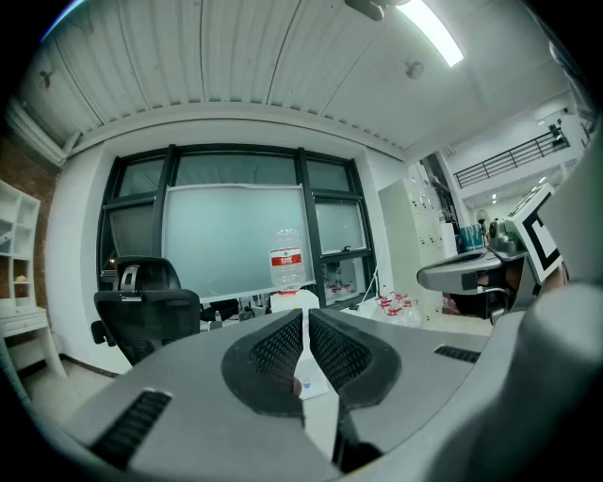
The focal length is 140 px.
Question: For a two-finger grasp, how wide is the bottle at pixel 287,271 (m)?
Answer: 0.198 meters

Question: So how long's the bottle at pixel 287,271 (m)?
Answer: 0.393 meters

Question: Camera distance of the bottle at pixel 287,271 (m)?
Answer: 0.867 meters

